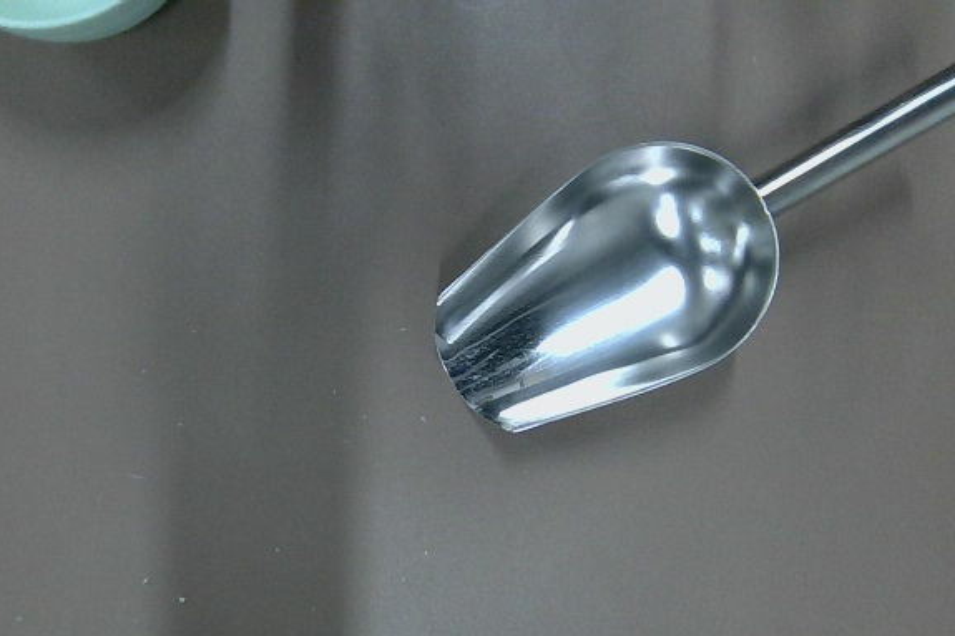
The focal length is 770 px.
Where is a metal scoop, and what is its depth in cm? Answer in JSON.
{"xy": [617, 283], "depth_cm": 33.4}
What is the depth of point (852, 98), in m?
0.354
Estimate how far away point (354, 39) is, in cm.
36.0
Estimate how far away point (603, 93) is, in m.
0.357
